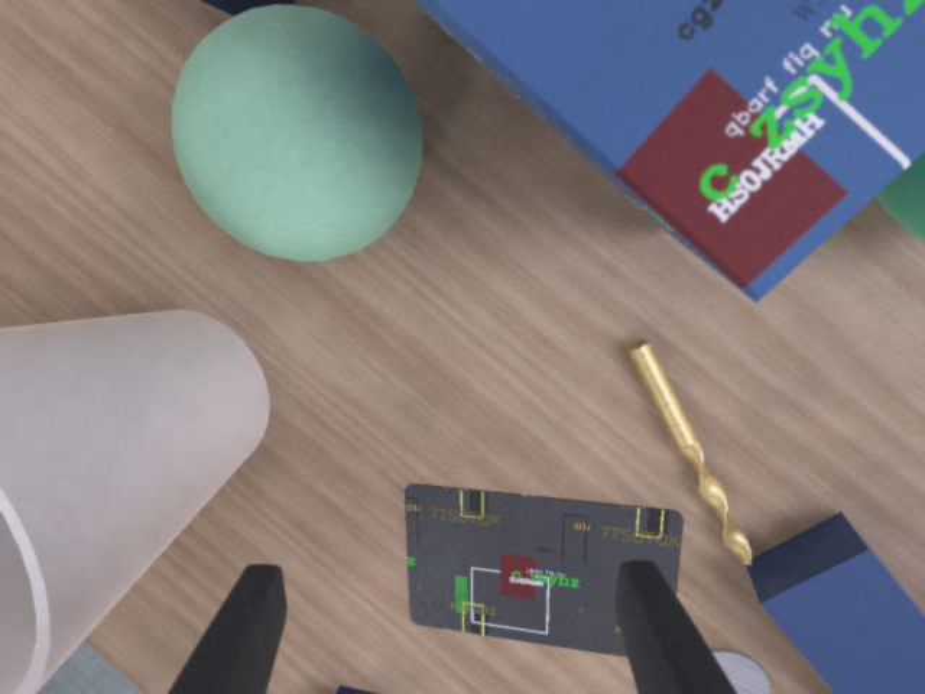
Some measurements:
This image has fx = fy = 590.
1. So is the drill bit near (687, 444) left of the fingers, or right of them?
Going by the photo, right.
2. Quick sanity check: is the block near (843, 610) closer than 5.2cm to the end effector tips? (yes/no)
no
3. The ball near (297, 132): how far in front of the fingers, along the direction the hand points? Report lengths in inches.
1.5in more.
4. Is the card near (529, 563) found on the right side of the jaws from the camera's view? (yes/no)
yes
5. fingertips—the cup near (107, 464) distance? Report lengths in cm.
I'd put it at 7.5cm.
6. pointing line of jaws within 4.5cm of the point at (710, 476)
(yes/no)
no
